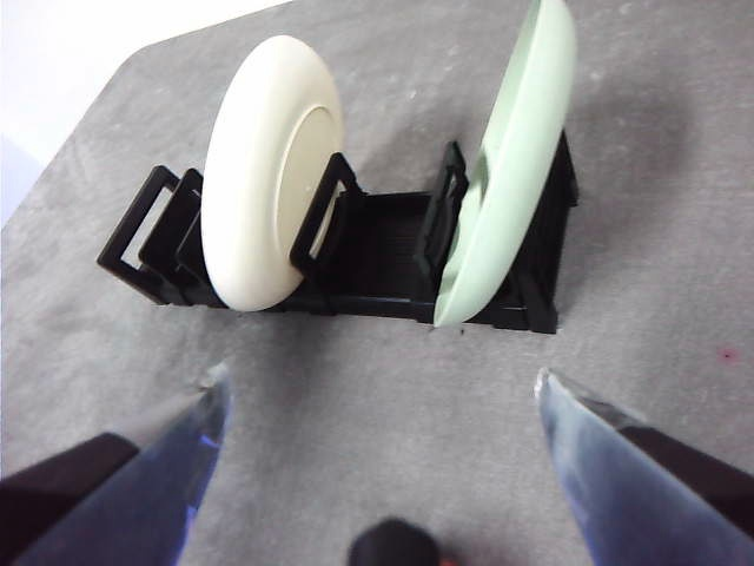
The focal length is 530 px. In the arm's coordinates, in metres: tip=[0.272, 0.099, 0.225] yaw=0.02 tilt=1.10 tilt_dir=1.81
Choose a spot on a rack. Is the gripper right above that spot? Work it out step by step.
Rack: pixel (389, 252)
Going straight down, the gripper lands at: (533, 562)
Offset right in the image ≈ -0.077 m
Offset up in the image ≈ 0.235 m
Image right, in the arm's axes = (cos(yaw), sin(yaw)) = (cos(0.02), sin(0.02)) = (1.000, 0.020)
Image up, in the arm's axes = (-sin(yaw), cos(yaw)) = (-0.020, 1.000)
Move = offset right × image right + offset up × image up = -0.077 × (1.000, 0.020) + 0.235 × (-0.020, 1.000) = (-0.082, 0.233) m
Goal = tip + move = (0.272, 0.099) + (-0.082, 0.233) = (0.190, 0.332) m
Distance to move = √((-0.082)² + 0.233²) = 0.247 m
Lined up (within 0.02 m)? 0.247 ≥ 0.02, so no
